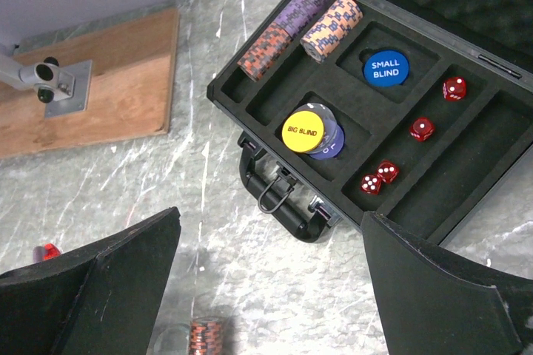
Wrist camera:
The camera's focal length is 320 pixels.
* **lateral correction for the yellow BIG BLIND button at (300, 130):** right: 3 cm
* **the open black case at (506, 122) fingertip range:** 29 cm
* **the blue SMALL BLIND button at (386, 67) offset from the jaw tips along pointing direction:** 25 cm
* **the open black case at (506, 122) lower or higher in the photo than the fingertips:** higher
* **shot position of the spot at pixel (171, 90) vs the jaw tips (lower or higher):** higher
